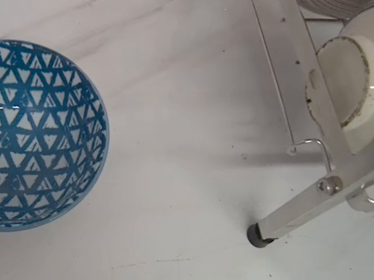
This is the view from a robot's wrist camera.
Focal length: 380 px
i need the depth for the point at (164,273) 10.0 in
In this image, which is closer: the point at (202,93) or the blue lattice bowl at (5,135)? the blue lattice bowl at (5,135)
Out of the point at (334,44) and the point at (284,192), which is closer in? the point at (334,44)
